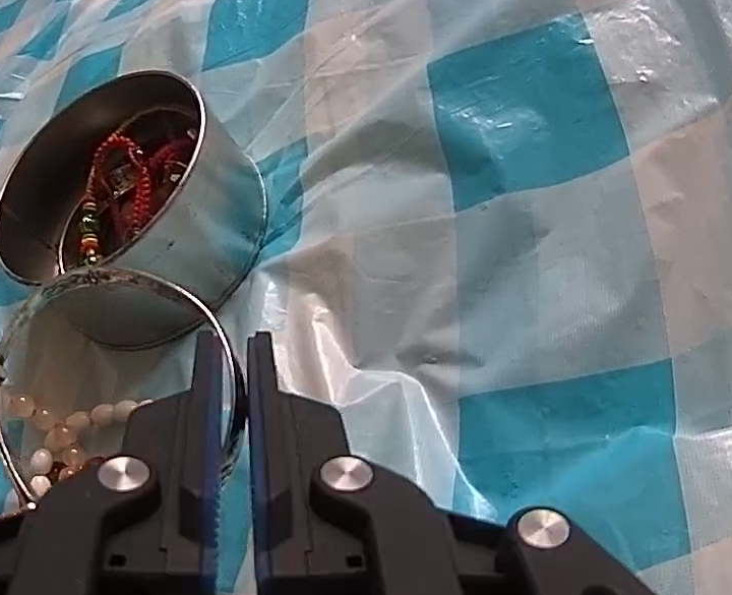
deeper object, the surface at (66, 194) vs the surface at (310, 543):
the surface at (66, 194)
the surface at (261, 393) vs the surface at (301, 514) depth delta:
0.02 m
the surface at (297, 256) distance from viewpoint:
0.20 m
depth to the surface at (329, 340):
0.18 m
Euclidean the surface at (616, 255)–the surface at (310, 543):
0.11 m
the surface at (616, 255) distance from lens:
0.15 m
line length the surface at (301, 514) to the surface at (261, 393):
0.03 m
